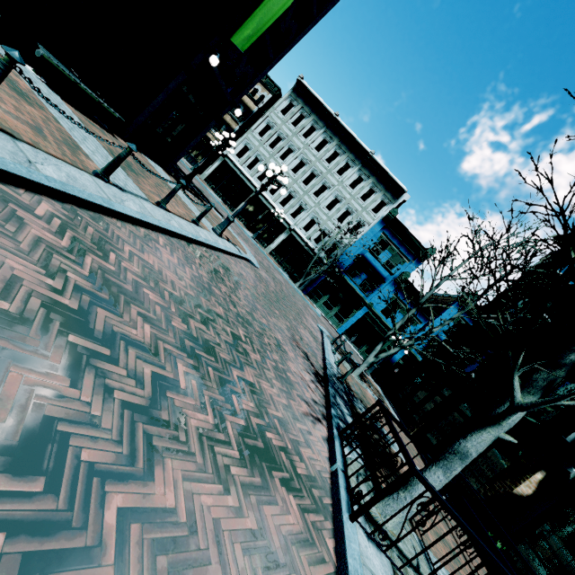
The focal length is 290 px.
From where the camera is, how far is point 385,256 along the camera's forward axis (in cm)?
2705

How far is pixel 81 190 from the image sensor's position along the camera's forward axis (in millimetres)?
4090

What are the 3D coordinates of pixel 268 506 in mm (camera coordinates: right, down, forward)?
(-185, 2093, 2750)

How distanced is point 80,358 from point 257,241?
27.0 m

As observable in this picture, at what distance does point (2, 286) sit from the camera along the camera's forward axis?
216 centimetres

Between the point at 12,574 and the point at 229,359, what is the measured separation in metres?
3.18

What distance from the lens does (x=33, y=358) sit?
196 centimetres

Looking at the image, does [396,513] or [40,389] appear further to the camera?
[396,513]

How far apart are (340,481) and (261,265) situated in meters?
14.1

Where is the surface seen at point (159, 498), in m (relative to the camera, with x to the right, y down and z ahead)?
(-0.87, 1.43, 1.95)

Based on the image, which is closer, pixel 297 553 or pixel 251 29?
pixel 297 553

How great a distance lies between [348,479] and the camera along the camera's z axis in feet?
13.6

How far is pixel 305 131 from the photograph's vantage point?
2809cm

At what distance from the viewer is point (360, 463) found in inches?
209

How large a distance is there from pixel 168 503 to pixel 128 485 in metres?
0.32

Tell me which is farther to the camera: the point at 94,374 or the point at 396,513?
the point at 396,513

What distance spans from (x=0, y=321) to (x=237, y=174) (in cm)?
2943

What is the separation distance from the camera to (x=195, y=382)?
10.7ft

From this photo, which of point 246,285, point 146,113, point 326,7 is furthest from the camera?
point 326,7

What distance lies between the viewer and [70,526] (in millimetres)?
1477

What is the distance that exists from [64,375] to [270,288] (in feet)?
37.1

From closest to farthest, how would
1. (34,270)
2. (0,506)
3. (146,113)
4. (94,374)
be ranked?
1. (0,506)
2. (94,374)
3. (34,270)
4. (146,113)

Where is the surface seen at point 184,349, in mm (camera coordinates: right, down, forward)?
(-1282, 767, 3582)
